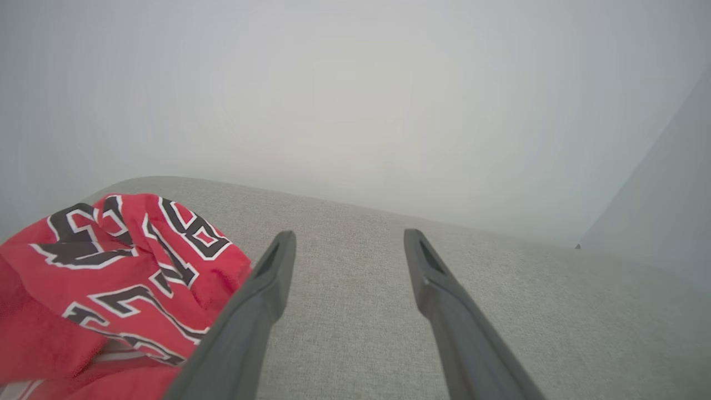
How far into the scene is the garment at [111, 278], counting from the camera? 5.9 in.
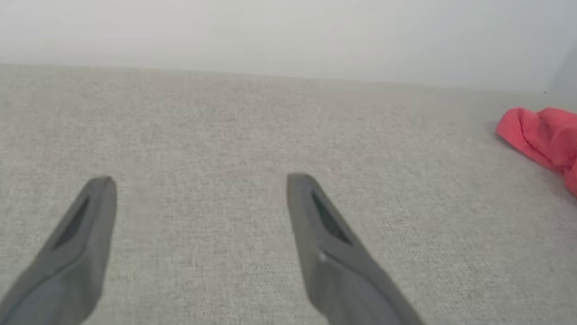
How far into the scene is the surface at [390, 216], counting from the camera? 12.0 in.
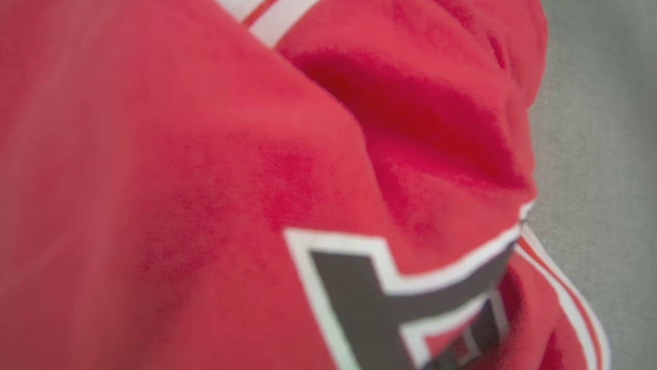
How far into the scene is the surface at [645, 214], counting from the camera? 6.7 in.
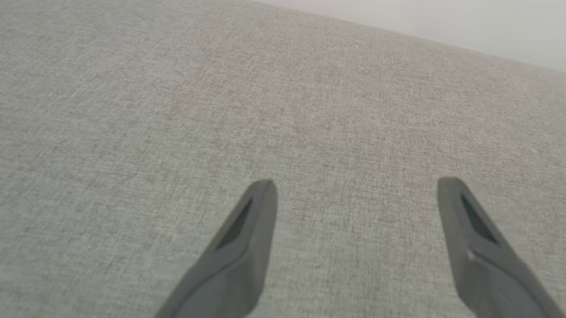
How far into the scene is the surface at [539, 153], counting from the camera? 8.6 in.
